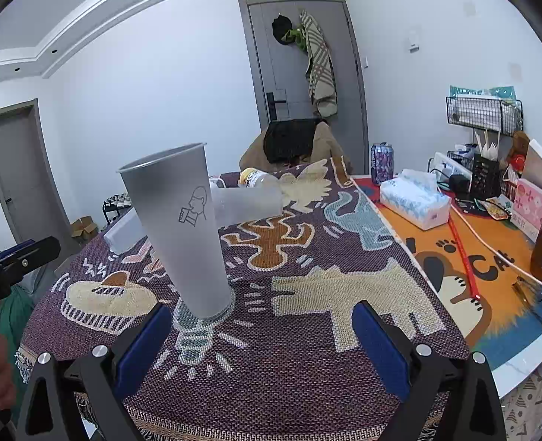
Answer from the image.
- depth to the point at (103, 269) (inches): 14.2
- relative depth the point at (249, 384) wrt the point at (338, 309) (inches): -2.6
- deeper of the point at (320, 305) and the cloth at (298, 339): point at (320, 305)
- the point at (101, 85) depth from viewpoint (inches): 57.6
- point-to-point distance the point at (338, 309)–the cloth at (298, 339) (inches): 2.3
